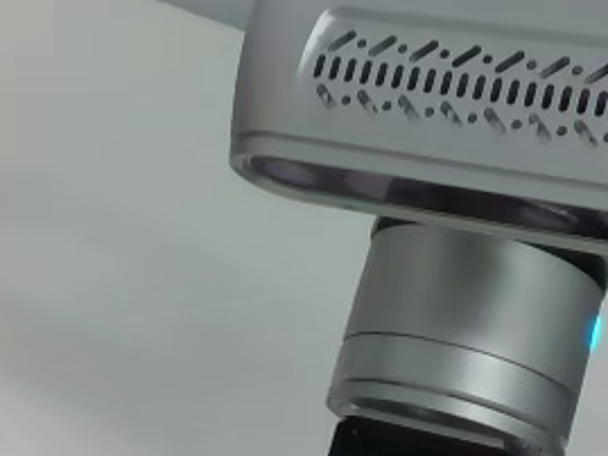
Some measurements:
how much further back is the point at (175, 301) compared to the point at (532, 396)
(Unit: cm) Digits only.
29.5

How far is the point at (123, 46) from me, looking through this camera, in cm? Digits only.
81.5

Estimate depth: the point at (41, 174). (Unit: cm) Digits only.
64.4

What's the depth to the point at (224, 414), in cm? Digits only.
51.7

